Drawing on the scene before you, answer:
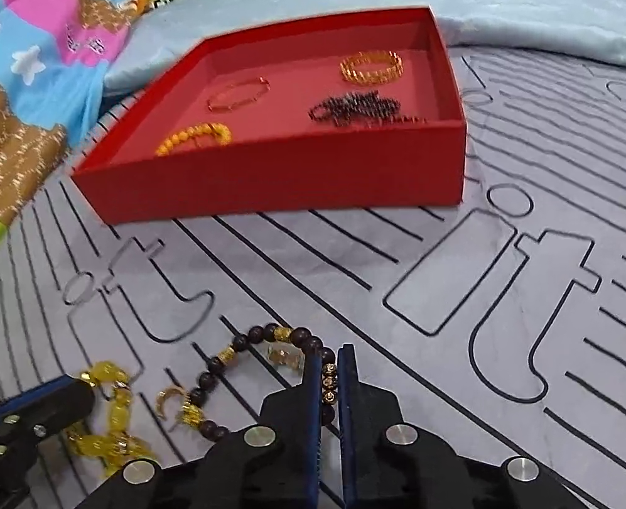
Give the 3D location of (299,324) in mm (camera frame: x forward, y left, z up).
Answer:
(170, 6, -31)

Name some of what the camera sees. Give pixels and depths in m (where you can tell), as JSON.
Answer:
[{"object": "light blue blanket", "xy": [547, 5], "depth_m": 0.332}, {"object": "dark bead bracelet", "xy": [241, 344]}]

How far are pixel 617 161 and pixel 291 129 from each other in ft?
0.760

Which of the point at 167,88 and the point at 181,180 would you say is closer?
the point at 181,180

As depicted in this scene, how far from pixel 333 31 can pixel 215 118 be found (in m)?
0.147

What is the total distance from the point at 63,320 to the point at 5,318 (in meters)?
0.076

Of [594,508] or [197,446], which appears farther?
[197,446]

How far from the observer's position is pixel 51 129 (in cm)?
38.3

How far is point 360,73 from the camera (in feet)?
0.990

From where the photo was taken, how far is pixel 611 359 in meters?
0.121

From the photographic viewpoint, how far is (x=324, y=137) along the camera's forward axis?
17.2 cm

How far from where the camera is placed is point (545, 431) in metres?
0.114

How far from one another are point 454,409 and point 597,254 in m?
0.107

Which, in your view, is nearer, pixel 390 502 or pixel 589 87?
pixel 390 502

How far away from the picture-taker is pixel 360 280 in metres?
0.176

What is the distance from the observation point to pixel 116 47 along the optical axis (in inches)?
18.59

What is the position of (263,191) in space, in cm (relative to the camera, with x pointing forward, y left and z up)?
(20.6, 2.7, 3.4)

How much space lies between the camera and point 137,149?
0.286 m
